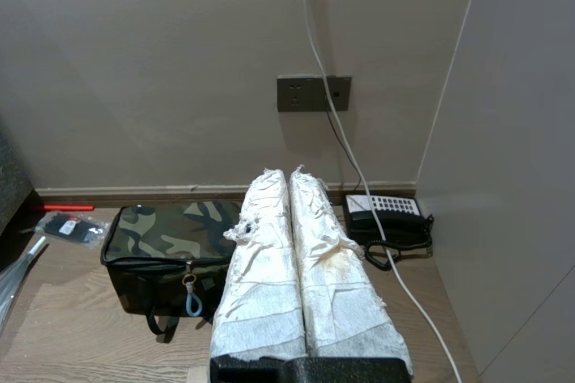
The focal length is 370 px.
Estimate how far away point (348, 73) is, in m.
0.853
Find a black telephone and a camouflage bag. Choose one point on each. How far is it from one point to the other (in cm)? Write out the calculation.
Black telephone: at (405, 225), depth ~ 95.3 cm
Camouflage bag: at (166, 251), depth ~ 78.5 cm
Offset across the image ~ 58.4 cm
Depth offset = 95.3 - 78.5 = 16.8 cm
Straight-line distance = sqrt(offset across the image**2 + depth offset**2) = sqrt(58.4**2 + 16.8**2) = 60.8 cm
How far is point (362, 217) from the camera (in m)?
0.970
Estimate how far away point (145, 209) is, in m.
0.892
